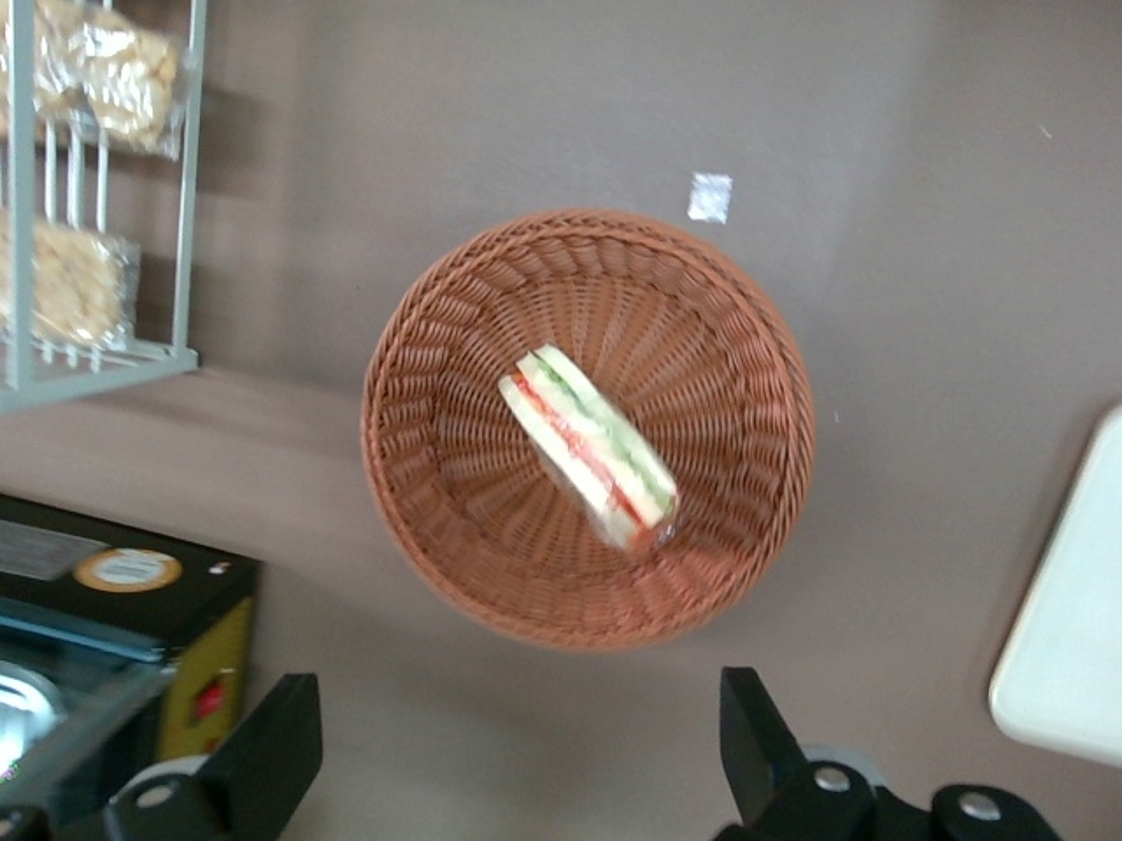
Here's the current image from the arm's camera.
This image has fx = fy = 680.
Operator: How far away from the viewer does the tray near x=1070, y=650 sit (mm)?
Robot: 500 mm
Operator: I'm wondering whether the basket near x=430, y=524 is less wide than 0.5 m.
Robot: yep
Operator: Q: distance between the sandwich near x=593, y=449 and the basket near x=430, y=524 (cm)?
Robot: 14.9 cm
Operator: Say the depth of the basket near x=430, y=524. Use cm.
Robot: 48.4 cm
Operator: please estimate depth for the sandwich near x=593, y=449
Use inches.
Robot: 15.9 in
